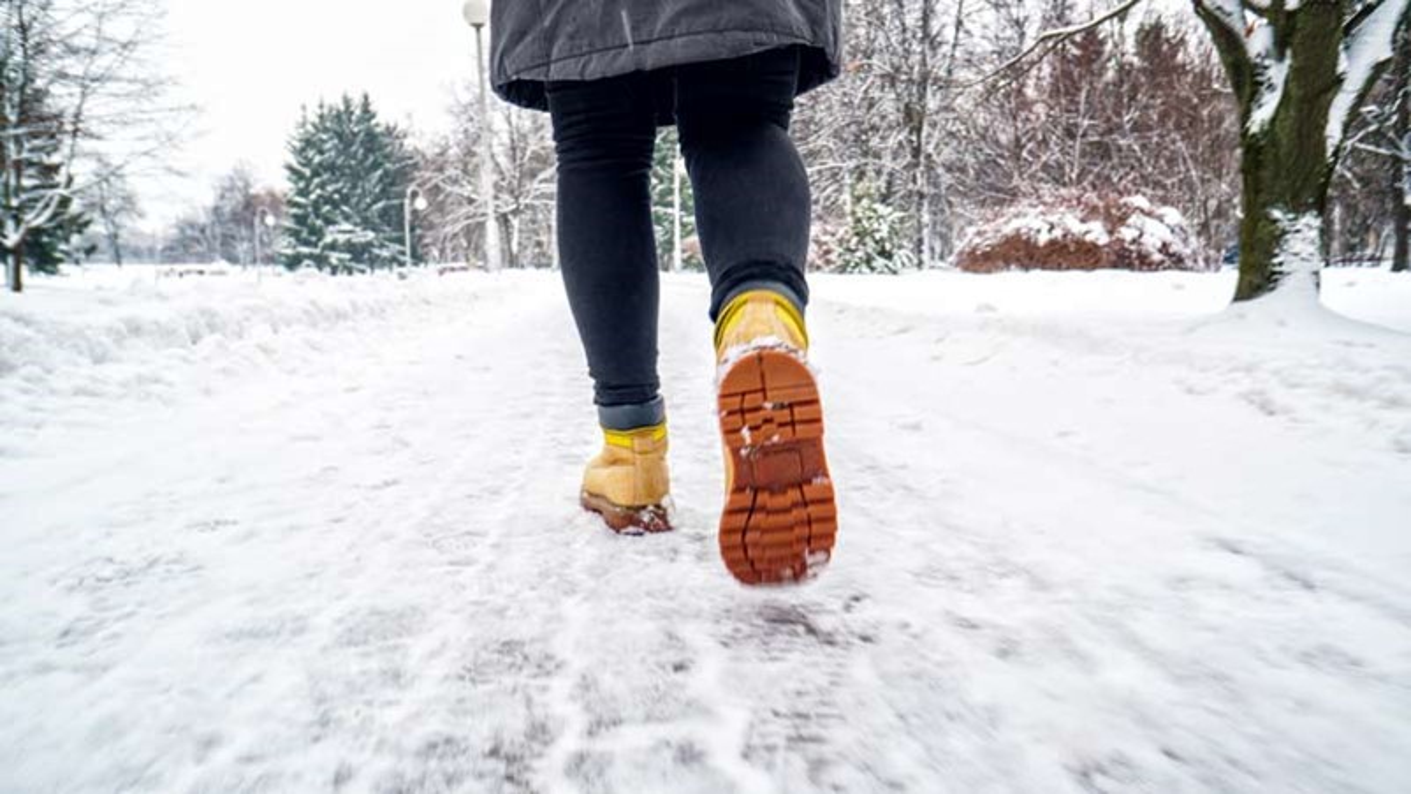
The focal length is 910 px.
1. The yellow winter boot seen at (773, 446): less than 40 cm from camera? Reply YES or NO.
NO.
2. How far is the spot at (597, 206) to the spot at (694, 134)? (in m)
About 0.145 m.
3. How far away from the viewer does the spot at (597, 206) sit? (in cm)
About 109.4 cm.
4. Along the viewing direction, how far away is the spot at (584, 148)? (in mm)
About 1090 mm.
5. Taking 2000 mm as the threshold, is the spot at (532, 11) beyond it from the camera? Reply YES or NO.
NO.
